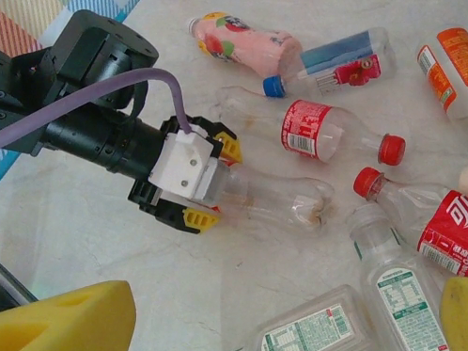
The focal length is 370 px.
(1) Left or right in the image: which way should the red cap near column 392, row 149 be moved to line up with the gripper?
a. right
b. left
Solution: b. left
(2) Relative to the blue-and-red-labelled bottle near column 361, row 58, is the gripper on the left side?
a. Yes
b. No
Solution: a. Yes
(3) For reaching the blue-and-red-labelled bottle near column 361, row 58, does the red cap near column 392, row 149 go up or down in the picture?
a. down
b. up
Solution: b. up
